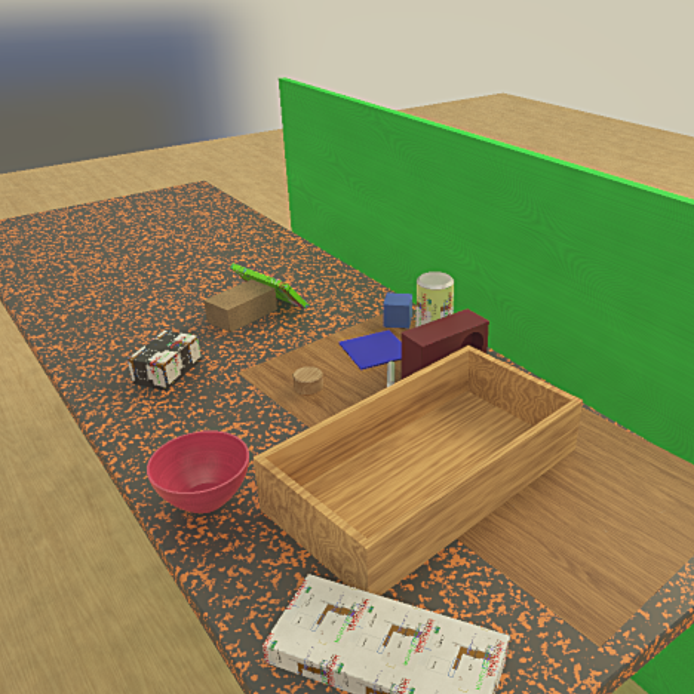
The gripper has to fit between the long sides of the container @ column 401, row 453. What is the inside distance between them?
Approximately 7 inches.
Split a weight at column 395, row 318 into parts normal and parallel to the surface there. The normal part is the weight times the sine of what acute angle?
Approximately 0 degrees.
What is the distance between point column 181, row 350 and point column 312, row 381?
Approximately 8 inches.
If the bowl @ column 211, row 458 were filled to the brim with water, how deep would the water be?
Approximately 2 inches.
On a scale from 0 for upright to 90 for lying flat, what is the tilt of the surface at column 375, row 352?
Approximately 90 degrees.
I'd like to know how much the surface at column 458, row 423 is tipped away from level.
Approximately 0 degrees.
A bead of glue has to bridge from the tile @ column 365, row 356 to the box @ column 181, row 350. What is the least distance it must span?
Approximately 8 inches.
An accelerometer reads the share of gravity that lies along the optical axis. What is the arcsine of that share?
Approximately 30 degrees.
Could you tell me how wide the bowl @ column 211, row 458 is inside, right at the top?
Approximately 4 inches.
